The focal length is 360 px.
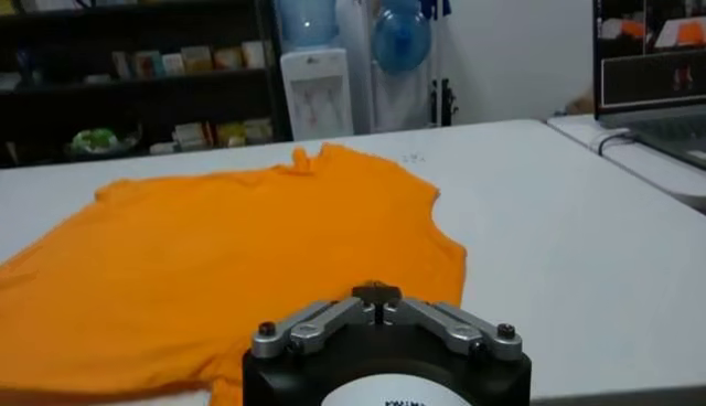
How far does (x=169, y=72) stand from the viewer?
1867 mm

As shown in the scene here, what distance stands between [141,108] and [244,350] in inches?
85.55

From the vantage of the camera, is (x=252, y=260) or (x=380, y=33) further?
(x=380, y=33)

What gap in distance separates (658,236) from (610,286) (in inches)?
4.39

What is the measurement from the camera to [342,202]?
50.9 cm

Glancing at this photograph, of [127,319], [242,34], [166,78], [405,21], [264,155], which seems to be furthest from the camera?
[242,34]

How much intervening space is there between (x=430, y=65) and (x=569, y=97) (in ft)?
2.843

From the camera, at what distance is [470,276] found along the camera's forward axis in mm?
359

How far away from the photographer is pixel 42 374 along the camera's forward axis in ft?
0.953

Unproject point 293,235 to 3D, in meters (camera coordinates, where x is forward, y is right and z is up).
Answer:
(0.446, -0.076, -0.034)

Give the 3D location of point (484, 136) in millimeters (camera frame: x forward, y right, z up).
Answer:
(699, 249, 138)

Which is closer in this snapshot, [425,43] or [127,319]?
[127,319]

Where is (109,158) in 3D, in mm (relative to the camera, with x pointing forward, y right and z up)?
(1889, -1295, 260)

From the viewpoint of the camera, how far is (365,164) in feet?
2.001

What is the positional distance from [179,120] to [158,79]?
1.130 ft

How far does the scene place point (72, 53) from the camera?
1.911 meters

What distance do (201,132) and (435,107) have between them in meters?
1.304

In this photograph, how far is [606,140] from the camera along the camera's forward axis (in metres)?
0.584

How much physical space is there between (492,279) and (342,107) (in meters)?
1.500

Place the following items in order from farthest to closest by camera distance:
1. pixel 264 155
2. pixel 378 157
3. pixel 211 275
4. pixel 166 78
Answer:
pixel 166 78, pixel 264 155, pixel 378 157, pixel 211 275

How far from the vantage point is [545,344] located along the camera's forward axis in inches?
11.07

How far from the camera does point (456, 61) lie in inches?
78.88

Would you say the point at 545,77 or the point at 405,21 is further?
the point at 545,77
